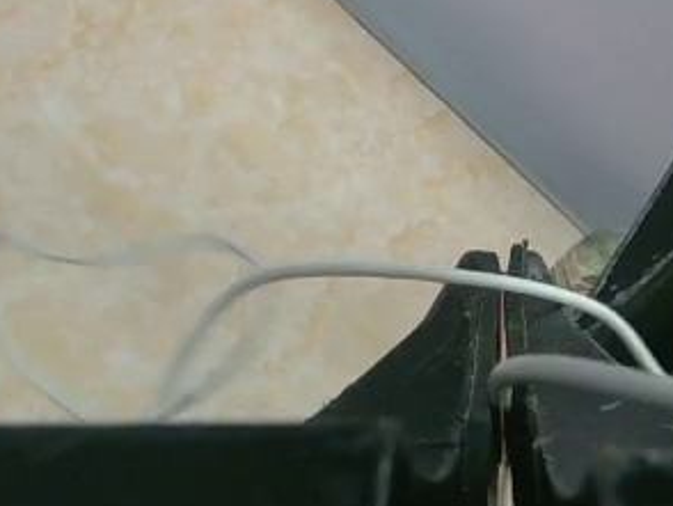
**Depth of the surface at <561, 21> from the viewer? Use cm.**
about 77.2 centimeters

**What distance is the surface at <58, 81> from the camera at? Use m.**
about 0.671 meters

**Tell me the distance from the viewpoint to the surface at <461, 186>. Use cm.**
about 76.7 centimeters

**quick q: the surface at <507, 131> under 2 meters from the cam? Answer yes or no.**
yes

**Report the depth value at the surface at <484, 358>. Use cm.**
about 9.7 centimeters

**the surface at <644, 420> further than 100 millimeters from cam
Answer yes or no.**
no

